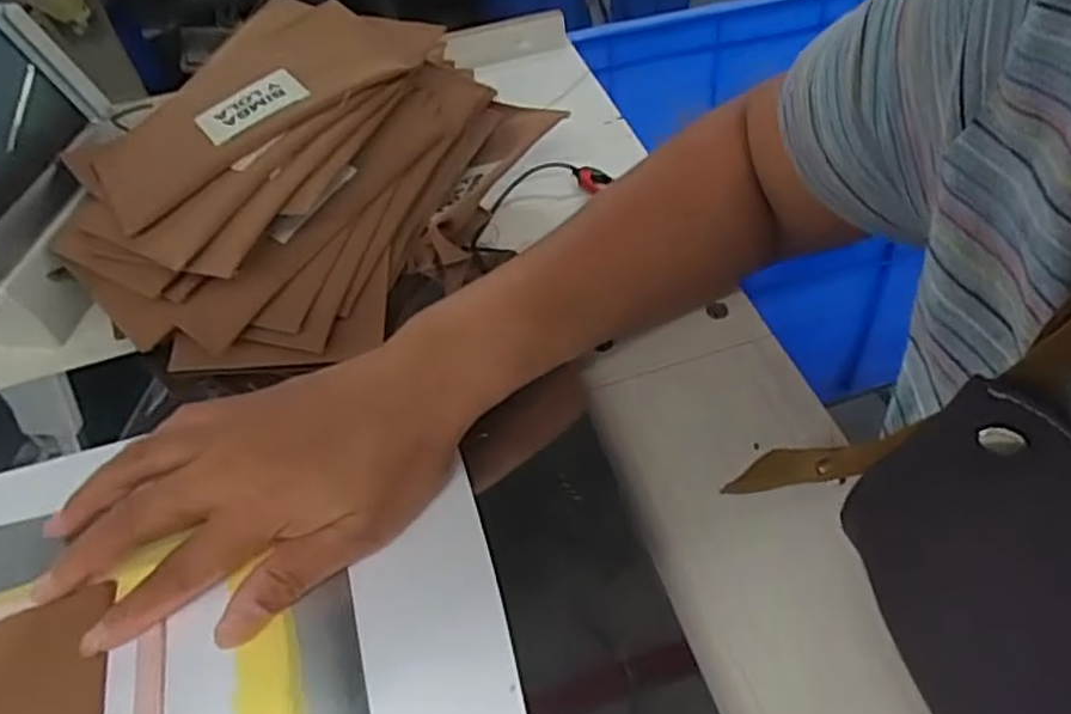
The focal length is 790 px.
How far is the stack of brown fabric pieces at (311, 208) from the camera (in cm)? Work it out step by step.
Edges: (119, 332), (454, 62)
True size: about 25.6 cm
Size in pixels = sqrt((454 - 119)^2 + (332 - 62)^2) = 430 px
Depth = focal length * true size / size in pixels = 790 * 25.6 / 430 = 47.0 cm
